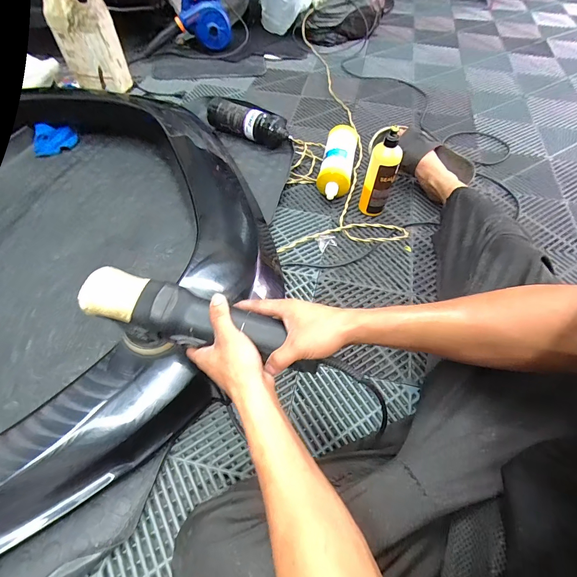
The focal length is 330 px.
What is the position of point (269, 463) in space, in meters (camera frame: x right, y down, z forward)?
(-0.018, 0.163, 0.302)

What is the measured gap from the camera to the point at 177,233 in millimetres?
756

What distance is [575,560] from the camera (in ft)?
0.722

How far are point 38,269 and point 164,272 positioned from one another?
0.842 feet

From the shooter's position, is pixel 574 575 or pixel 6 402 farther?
pixel 6 402

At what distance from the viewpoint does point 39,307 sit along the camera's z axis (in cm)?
63.3

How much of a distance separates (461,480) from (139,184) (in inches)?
35.15

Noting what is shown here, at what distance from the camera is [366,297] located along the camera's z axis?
2.249ft

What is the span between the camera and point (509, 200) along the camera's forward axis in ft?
2.776

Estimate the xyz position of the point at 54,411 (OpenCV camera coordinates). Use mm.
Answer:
(-316, 165, 438)

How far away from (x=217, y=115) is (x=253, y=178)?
243 mm

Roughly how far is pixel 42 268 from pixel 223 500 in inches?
23.90

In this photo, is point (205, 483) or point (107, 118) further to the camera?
point (107, 118)

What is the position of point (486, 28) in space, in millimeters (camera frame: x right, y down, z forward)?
(901, -1185, 1480)

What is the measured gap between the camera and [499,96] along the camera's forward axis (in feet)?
3.737

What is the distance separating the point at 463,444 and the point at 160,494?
424 millimetres

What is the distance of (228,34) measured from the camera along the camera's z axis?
1.253 meters

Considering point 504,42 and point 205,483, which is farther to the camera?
point 504,42

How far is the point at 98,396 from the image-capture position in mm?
455

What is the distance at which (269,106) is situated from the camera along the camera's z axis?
1158 millimetres

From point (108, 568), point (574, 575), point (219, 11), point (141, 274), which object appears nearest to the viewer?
point (574, 575)

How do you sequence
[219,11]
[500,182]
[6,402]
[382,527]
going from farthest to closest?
[219,11] → [500,182] → [6,402] → [382,527]

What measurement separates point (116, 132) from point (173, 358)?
95.6 cm
